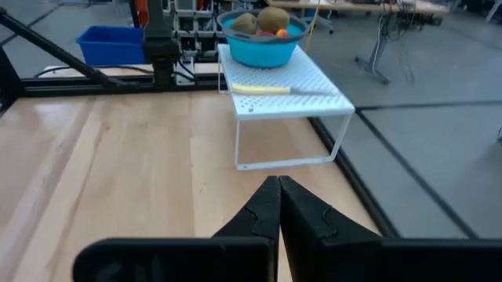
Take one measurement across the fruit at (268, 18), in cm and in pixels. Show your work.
Physical span ≈ 6.6 cm
Edge pixels: (258, 15), (288, 24)
Apparent span = √((288 − 258)² + (24 − 15)²) = 31 px
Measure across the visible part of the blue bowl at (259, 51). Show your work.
Physical span ≈ 14.9 cm
Edge pixels: (227, 39), (300, 39)
Apparent span = 300 − 227 = 73 px
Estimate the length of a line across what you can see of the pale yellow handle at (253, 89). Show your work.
Physical span ≈ 11.0 cm
Edge pixels: (232, 88), (290, 92)
Apparent span = √((290 − 232)² + (92 − 88)²) = 58 px
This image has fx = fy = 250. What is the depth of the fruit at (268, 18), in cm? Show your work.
Distance from the camera = focal length × physical span / apparent span = 250 × 6.6 / 31 = 53.2 cm
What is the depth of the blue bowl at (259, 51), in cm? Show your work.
Distance from the camera = focal length × physical span / apparent span = 250 × 14.9 / 73 = 51.0 cm
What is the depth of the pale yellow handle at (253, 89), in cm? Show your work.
Distance from the camera = focal length × physical span / apparent span = 250 × 11.0 / 58 = 47.4 cm
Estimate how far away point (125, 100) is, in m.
0.665
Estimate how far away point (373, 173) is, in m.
1.754
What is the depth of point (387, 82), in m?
2.891
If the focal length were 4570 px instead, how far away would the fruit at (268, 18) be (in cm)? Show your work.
Distance from the camera = focal length × physical span / apparent span = 4570 × 6.6 / 31 = 973.0 cm
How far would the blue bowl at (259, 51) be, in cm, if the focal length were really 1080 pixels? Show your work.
Distance from the camera = focal length × physical span / apparent span = 1080 × 14.9 / 73 = 220.4 cm
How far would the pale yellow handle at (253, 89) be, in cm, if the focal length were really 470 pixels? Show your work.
Distance from the camera = focal length × physical span / apparent span = 470 × 11.0 / 58 = 89.1 cm
